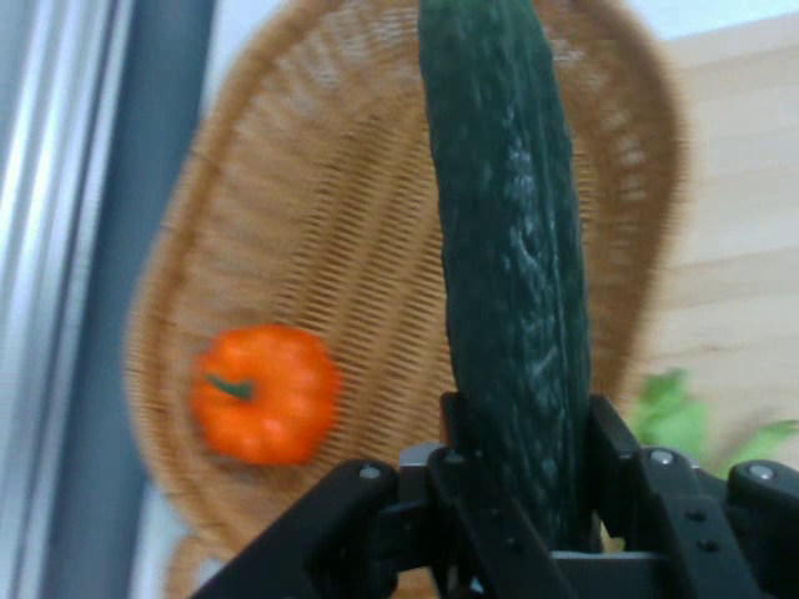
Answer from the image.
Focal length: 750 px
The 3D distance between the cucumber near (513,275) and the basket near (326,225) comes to 0.334 metres.
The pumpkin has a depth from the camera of 0.417 metres.
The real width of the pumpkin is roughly 0.082 metres.
